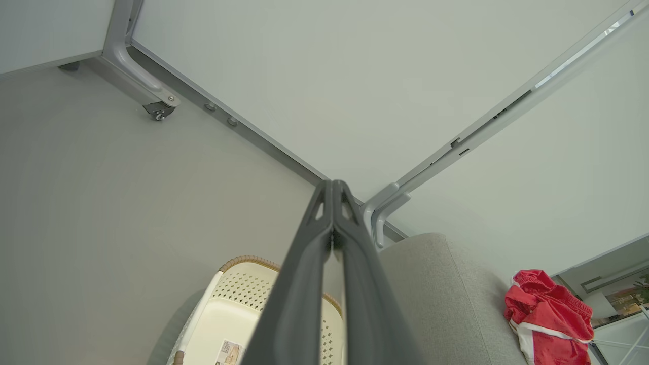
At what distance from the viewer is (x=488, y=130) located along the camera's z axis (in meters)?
0.775

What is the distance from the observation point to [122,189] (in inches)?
20.15

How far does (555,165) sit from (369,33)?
777 millimetres

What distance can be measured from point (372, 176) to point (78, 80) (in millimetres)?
884

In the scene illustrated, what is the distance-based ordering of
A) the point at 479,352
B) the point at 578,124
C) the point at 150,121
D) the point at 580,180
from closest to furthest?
the point at 479,352 → the point at 150,121 → the point at 578,124 → the point at 580,180

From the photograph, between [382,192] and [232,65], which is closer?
[232,65]

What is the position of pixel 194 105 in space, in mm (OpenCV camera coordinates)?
(-425, -230, 805)

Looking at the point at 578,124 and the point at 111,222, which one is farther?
the point at 578,124

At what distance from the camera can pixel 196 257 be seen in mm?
530

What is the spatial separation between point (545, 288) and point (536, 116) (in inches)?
19.74

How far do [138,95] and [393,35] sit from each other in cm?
68.6

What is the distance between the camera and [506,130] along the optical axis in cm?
76.8

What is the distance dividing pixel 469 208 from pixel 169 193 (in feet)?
3.310

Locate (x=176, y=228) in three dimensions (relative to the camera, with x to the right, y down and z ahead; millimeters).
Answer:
(-324, 118, 538)

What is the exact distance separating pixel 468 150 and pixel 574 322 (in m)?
0.519

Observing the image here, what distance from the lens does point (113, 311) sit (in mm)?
388

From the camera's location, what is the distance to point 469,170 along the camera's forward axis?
33.93 inches

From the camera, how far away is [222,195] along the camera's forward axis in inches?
26.19

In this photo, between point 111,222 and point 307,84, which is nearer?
point 111,222

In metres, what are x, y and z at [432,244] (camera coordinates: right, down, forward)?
(0.285, 0.183, 0.653)

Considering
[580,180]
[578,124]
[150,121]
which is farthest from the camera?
[580,180]

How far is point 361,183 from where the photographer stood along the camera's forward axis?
3.058 feet

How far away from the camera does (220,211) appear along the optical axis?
0.633 m
